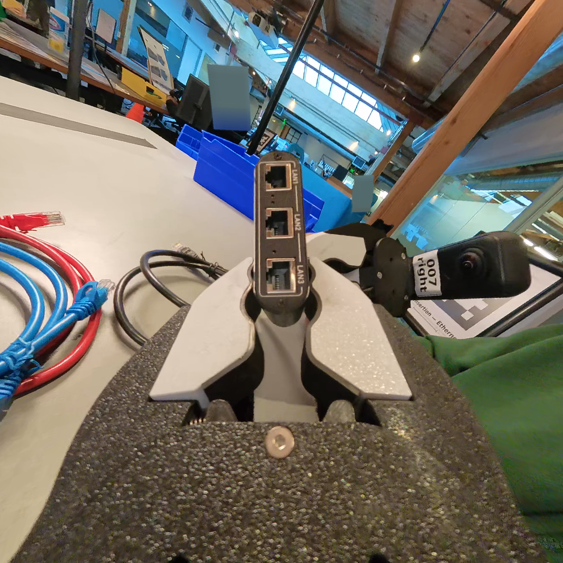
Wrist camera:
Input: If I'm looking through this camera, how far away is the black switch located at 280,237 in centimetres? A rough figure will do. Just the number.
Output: 10
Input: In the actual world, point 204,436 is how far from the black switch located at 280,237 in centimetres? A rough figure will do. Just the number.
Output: 7
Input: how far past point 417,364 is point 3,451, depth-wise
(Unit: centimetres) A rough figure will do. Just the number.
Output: 3
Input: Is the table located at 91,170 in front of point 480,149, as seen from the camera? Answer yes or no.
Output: yes
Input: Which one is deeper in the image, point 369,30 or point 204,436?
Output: point 369,30
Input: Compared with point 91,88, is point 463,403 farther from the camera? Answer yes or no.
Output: no
